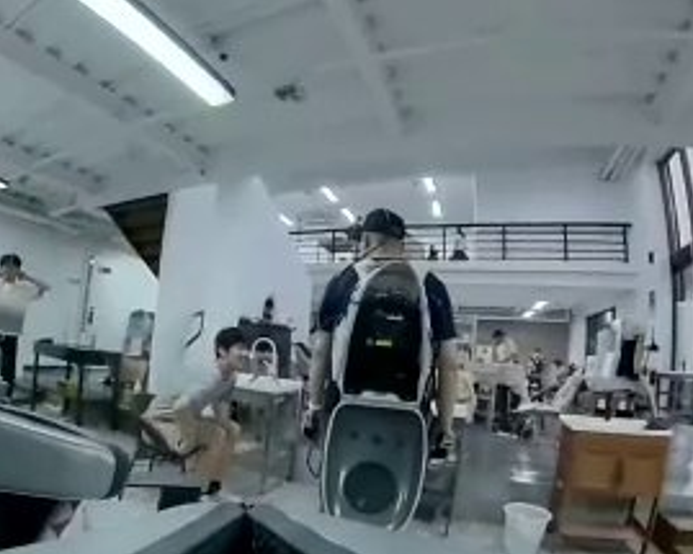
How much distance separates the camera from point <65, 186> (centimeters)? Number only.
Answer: 379.6
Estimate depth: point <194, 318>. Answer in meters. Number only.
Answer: 3.544
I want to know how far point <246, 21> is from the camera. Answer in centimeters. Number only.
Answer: 201.9
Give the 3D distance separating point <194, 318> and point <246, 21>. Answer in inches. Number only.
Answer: 102.0
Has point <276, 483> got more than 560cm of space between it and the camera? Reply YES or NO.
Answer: NO
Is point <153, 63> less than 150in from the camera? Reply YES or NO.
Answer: YES
